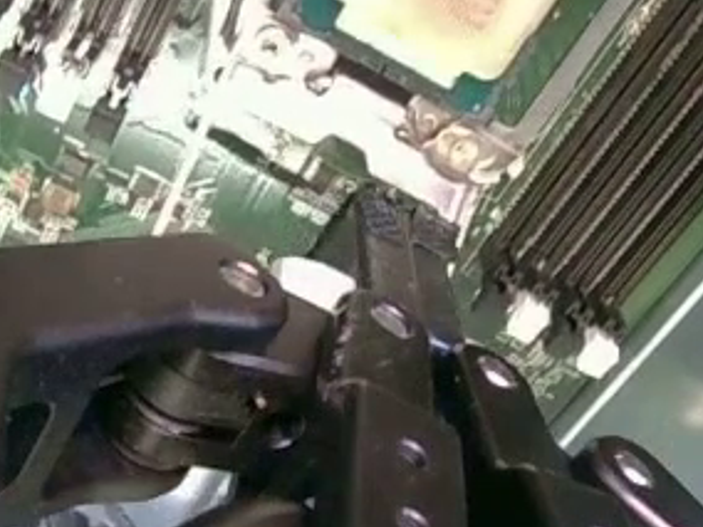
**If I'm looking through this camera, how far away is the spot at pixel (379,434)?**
9.2 cm

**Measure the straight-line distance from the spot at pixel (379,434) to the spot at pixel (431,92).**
13.2 cm

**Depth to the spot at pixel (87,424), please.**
10.7 cm

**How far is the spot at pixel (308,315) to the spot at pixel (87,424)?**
3.3 cm

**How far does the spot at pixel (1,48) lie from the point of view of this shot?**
19.9 cm

